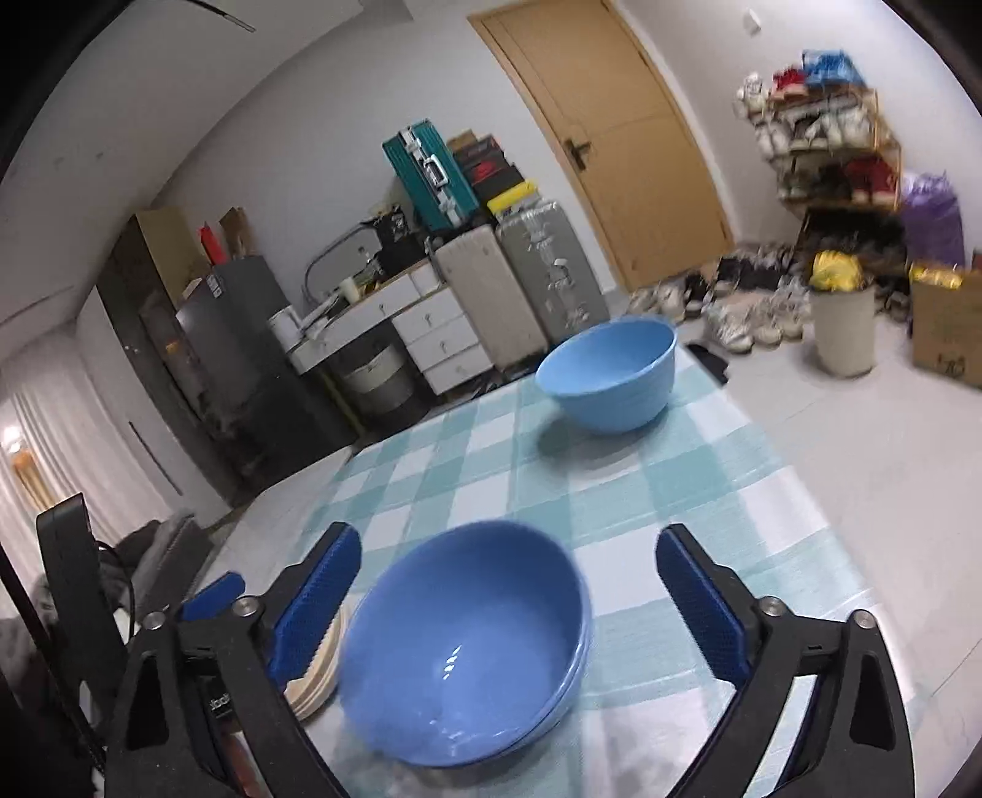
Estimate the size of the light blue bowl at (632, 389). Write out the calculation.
Real size: about 12.7 cm
Edges: (550, 397), (674, 359)
Apparent size = sqrt((674 - 550)^2 + (397 - 359)^2) = 130 px
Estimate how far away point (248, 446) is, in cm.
211.1
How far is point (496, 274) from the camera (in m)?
1.67
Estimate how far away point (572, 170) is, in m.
1.82
